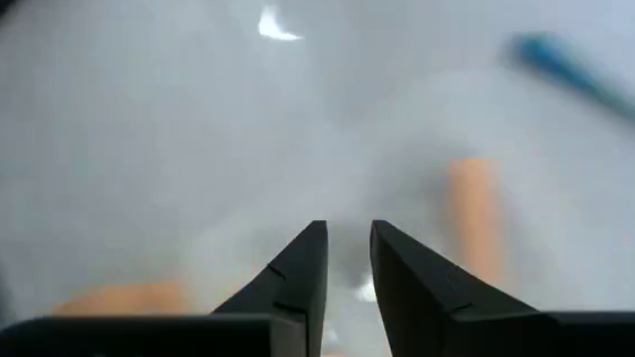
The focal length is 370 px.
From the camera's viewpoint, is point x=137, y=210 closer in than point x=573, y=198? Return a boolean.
False
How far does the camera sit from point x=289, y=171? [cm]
26.9
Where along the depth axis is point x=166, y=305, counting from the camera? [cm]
29.9
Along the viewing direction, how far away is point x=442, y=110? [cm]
23.3
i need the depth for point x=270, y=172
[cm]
27.5
